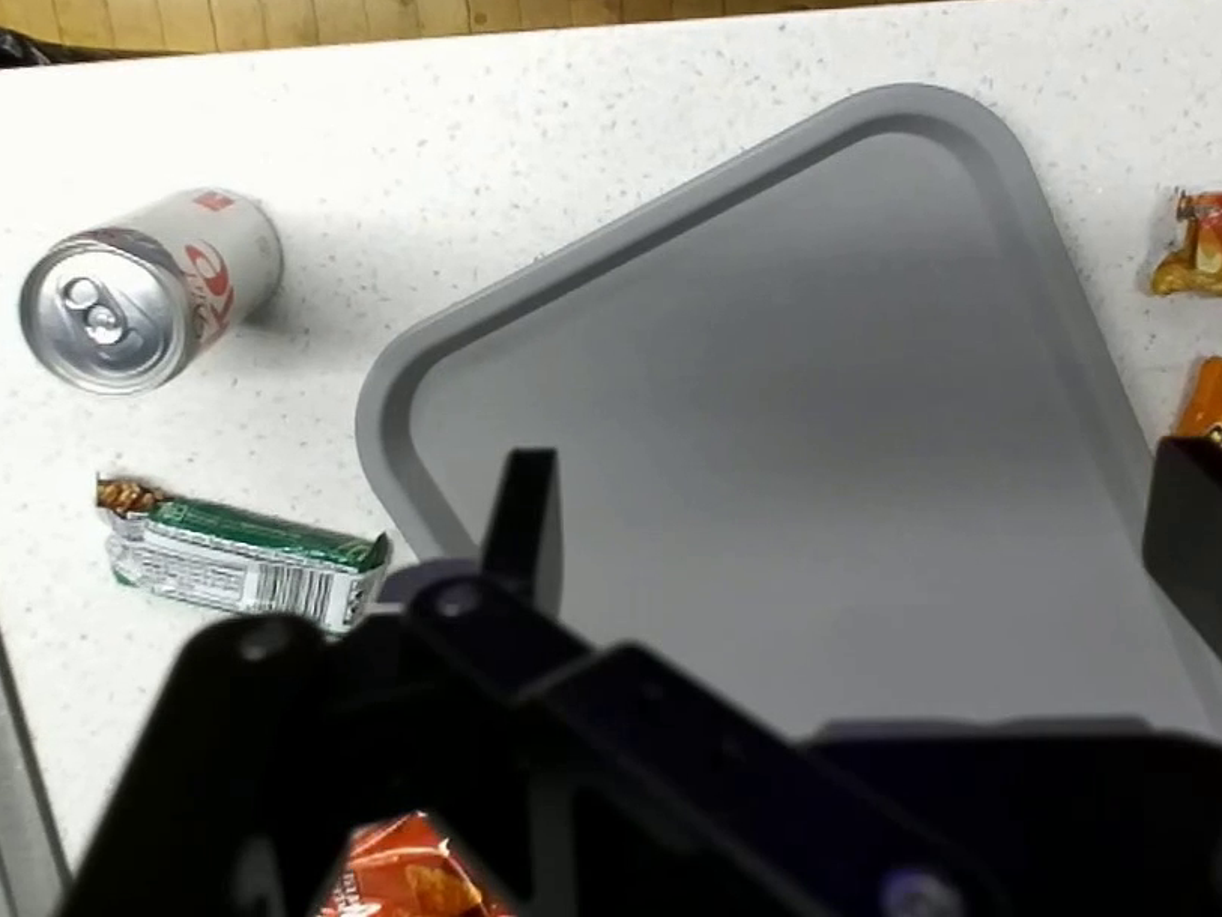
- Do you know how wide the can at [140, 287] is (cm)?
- 5.4 centimetres.
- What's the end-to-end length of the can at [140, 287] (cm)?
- 10.3 centimetres.
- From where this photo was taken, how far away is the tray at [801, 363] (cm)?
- 47.6 centimetres.
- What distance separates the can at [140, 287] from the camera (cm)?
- 36.0 centimetres.
